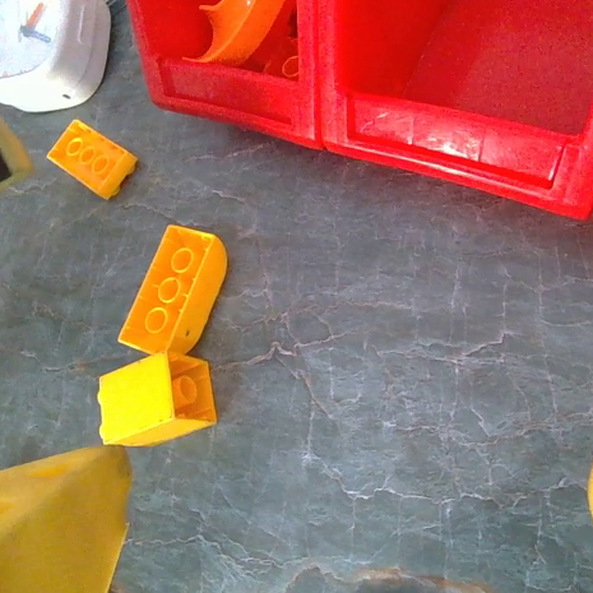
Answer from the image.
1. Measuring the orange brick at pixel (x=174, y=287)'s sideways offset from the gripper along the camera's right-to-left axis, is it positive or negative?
Positive.
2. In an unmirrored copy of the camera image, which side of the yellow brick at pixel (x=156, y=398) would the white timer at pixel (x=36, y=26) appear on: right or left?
Left.
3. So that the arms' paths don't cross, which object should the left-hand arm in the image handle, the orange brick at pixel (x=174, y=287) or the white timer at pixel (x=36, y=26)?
The white timer.
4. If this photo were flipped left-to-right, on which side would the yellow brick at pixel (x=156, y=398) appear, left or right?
Right.
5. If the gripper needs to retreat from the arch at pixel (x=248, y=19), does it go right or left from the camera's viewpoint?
Right.
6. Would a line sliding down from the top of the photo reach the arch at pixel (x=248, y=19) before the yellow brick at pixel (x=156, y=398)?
Yes.
